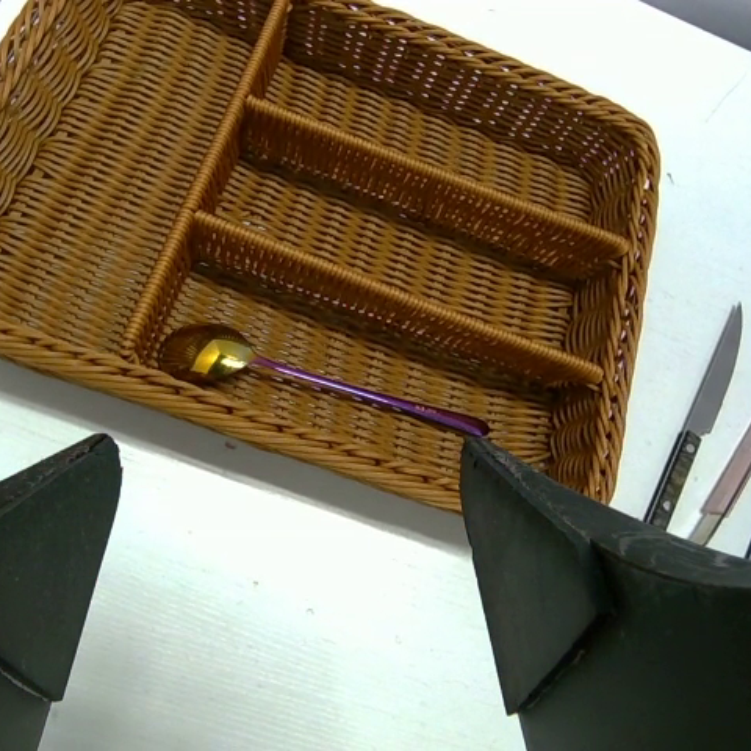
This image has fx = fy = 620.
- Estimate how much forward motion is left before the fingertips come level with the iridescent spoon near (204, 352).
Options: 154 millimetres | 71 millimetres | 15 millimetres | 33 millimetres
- 154 millimetres
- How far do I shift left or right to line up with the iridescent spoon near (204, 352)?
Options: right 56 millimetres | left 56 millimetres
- left 56 millimetres
